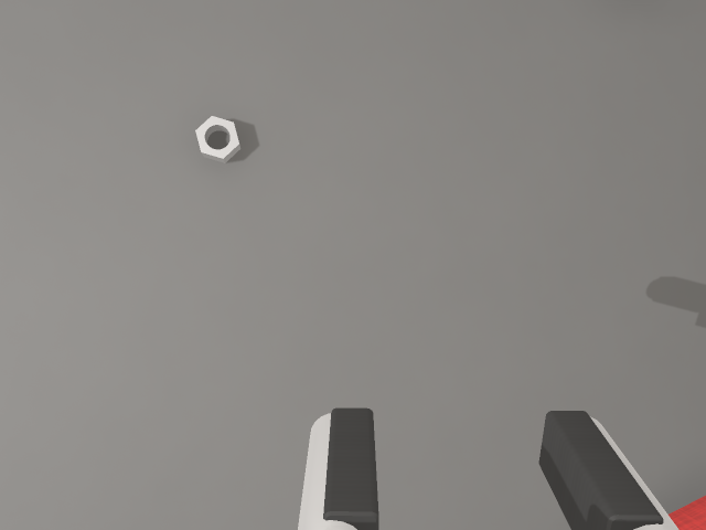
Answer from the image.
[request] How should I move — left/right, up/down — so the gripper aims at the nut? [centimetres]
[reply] Left 12.0 cm / up 5.7 cm
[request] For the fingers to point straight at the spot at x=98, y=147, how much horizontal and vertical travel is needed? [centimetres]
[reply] Left 19.7 cm / up 4.4 cm
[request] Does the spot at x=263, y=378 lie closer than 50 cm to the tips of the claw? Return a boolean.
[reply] True
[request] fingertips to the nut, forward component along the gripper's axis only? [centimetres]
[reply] 25.4 cm
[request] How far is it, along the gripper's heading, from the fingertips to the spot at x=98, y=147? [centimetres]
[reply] 24.7 cm
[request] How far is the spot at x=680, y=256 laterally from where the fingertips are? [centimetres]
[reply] Right 22.9 cm
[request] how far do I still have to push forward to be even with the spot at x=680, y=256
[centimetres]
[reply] 28.2 cm
